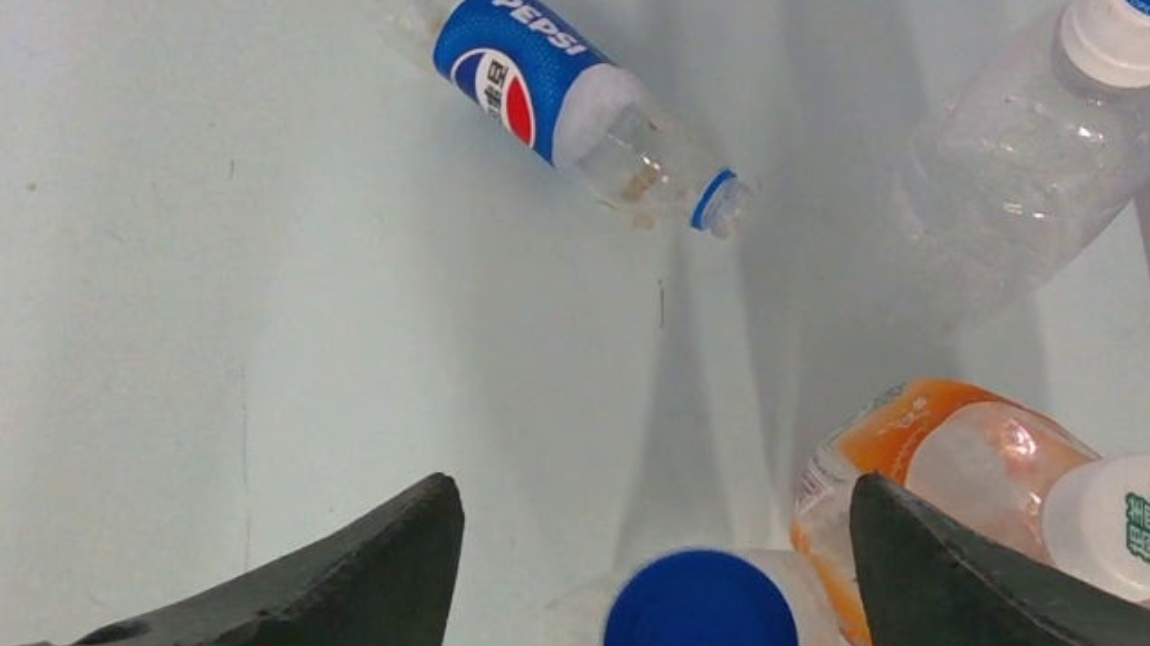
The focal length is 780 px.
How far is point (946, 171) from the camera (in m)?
0.254
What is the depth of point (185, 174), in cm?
40.9
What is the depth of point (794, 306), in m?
0.383
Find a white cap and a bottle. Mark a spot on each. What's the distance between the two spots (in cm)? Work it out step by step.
White cap: pixel (1143, 8), depth ≈ 18.1 cm
Bottle: pixel (467, 24), depth ≈ 36.8 cm
Gap across the image ≈ 22.2 cm
Depth gap = 36.8 - 18.1 = 18.7 cm
Distance = √(gap across the image² + depth gap²) = √(22.2² + 18.7²) = 29.0 cm
